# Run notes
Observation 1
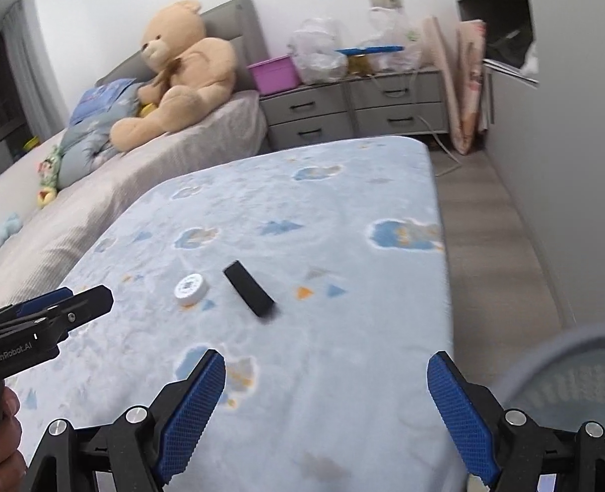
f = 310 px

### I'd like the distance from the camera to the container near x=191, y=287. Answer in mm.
315

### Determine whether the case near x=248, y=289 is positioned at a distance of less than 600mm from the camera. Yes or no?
Yes.

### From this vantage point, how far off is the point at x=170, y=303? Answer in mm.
324

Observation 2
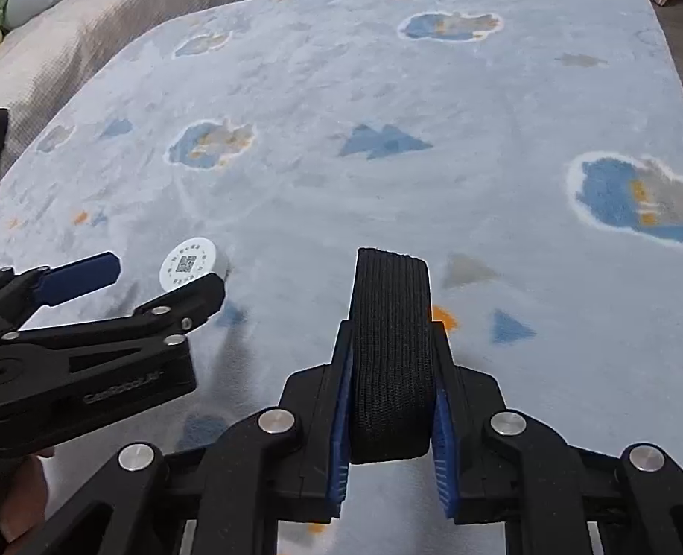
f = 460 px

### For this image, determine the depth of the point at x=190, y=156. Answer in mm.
324

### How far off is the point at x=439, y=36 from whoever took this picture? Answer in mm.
316

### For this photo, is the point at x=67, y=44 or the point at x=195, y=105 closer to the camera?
point at x=195, y=105

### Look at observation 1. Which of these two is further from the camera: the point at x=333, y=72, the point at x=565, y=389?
point at x=333, y=72

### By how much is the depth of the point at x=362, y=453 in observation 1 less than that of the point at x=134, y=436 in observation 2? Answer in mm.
52

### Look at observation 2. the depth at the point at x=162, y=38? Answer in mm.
536

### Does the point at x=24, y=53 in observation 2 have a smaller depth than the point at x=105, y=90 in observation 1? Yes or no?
Yes.

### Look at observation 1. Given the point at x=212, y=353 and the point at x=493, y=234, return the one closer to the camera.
point at x=212, y=353

